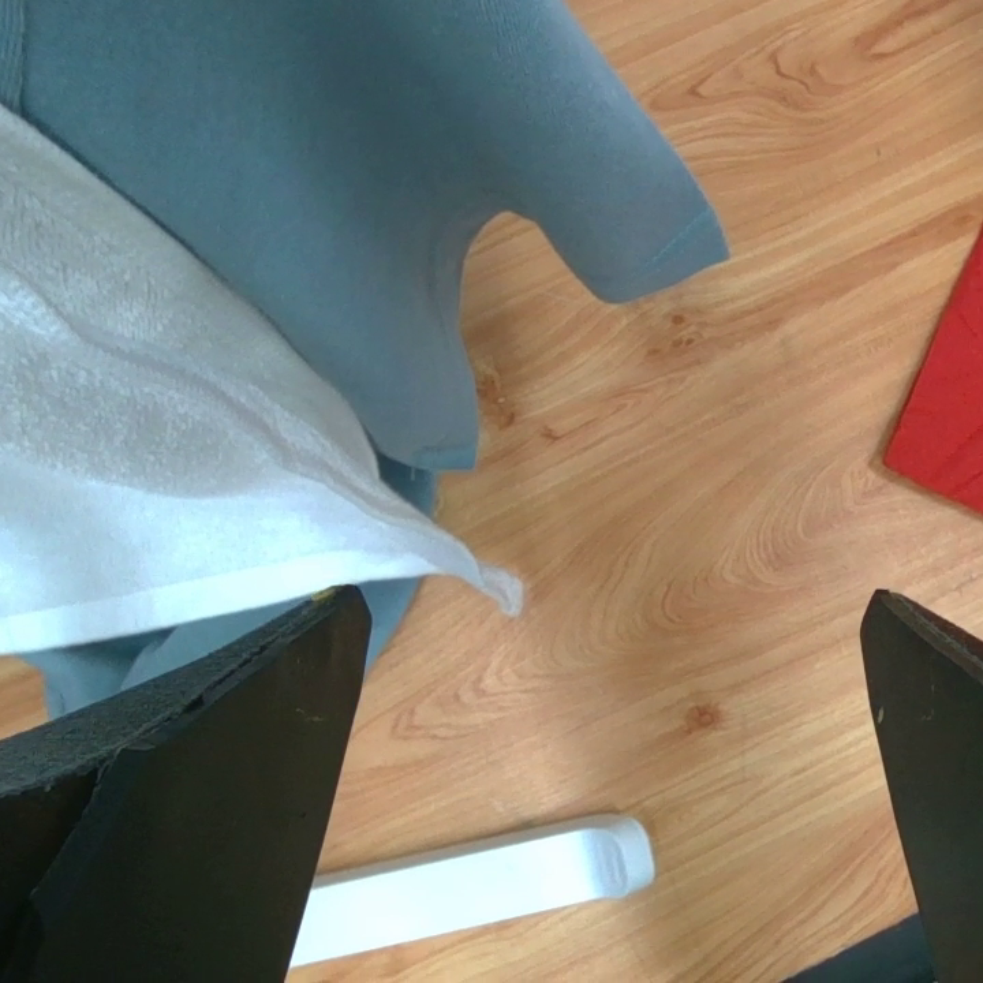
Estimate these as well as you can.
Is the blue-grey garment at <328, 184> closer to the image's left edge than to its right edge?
yes
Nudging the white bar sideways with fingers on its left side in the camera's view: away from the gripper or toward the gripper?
toward the gripper
